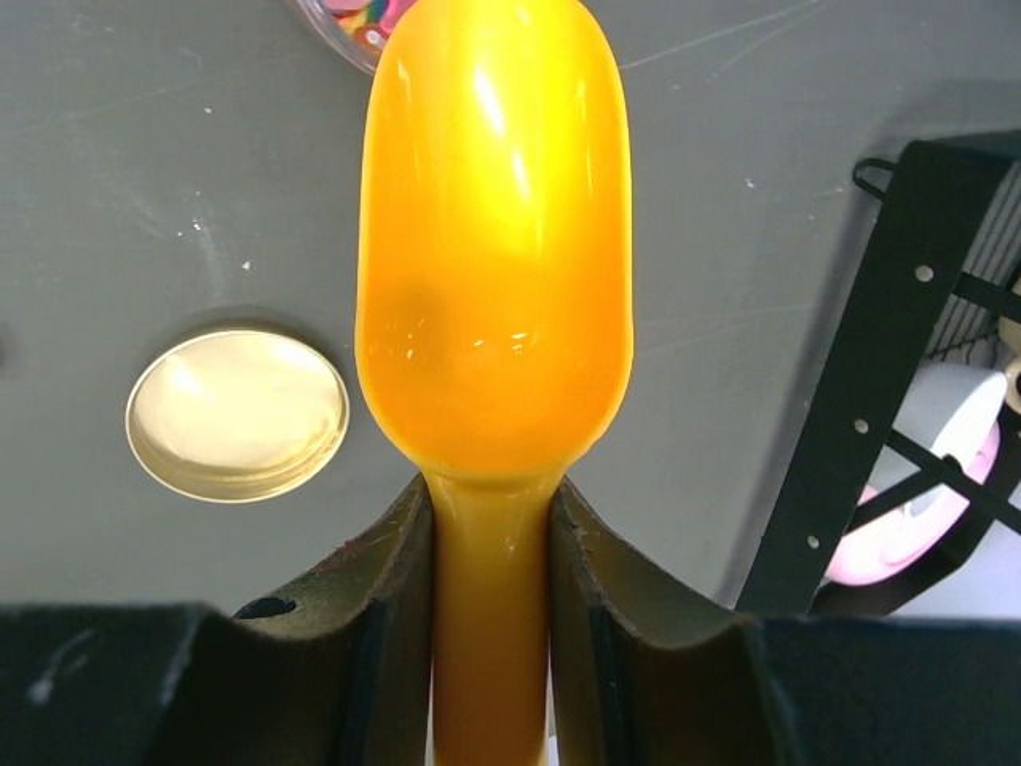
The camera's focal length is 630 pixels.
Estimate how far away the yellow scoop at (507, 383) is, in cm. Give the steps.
Real size ~ 5.2 cm
Endpoints: (361, 383), (627, 383)
Apparent size = 627 - 361 = 266 px
Distance from the camera = focal length * real size / apparent size = 630 * 5.2 / 266 = 12.3 cm
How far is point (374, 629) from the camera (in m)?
0.061
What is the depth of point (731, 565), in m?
0.515
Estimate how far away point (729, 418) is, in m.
0.409
